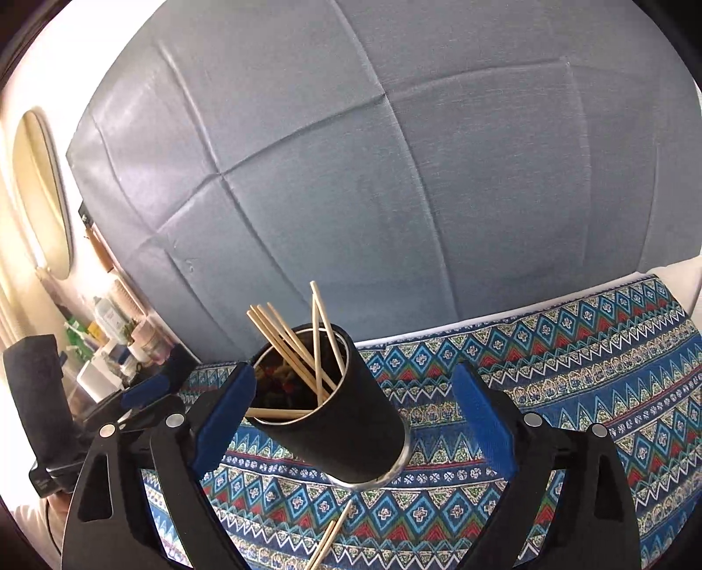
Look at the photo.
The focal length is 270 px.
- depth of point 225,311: 43.9 cm
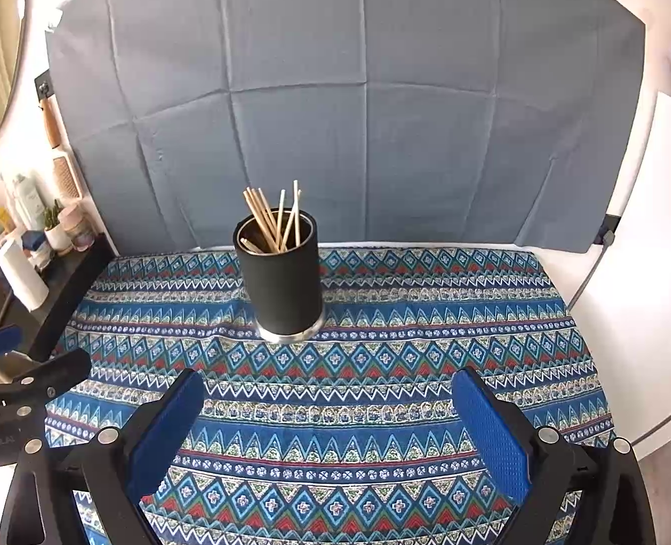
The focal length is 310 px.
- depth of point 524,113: 40.8 cm
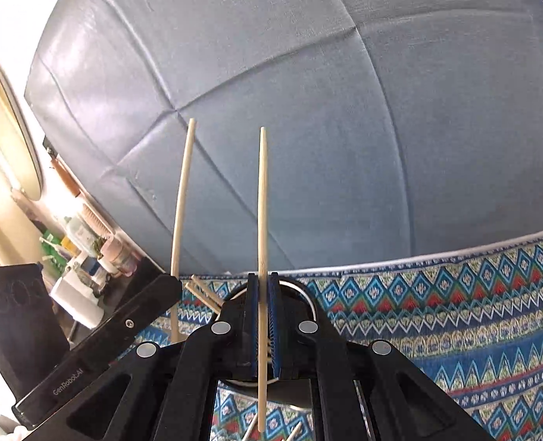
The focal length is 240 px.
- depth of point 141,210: 42.2 cm
